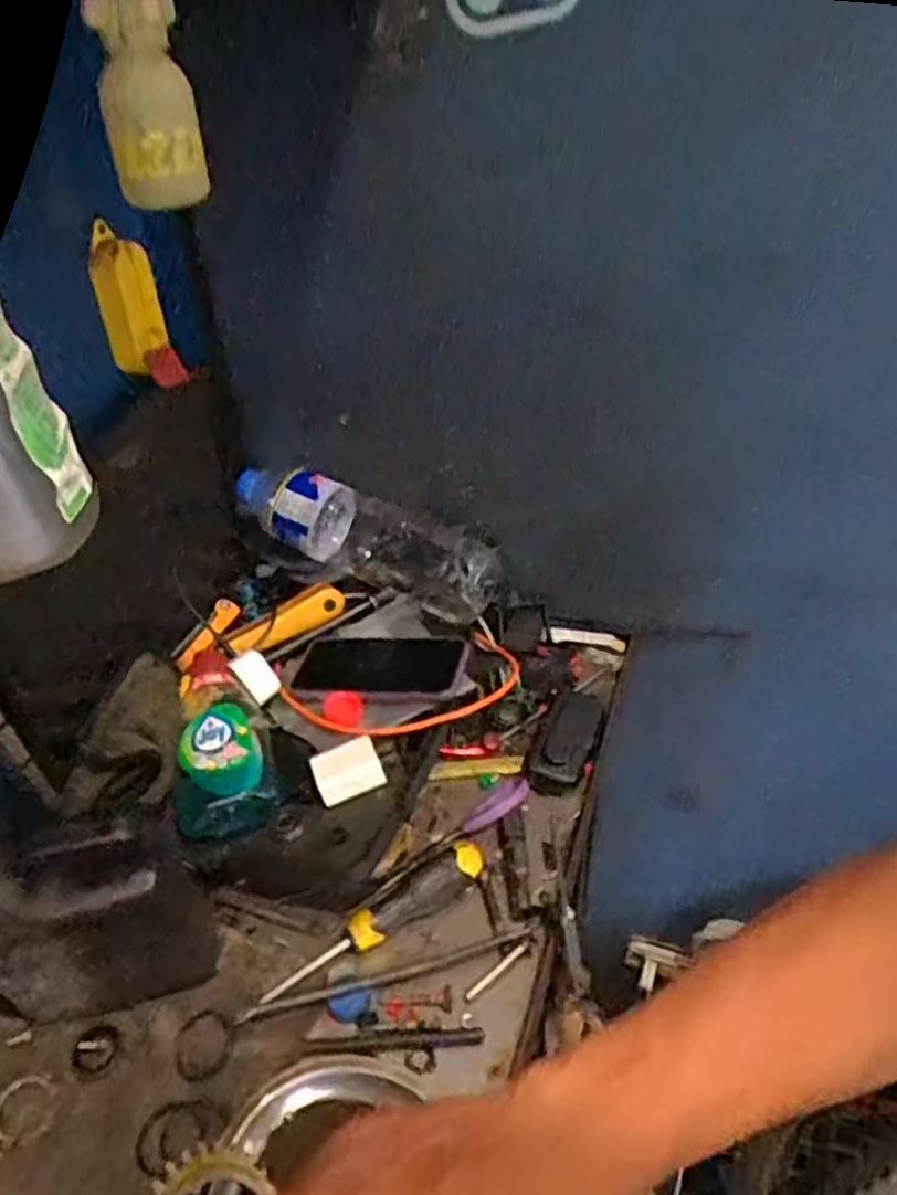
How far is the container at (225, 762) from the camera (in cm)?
64.7
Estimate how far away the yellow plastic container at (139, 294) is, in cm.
70.3
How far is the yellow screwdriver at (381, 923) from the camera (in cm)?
62.4
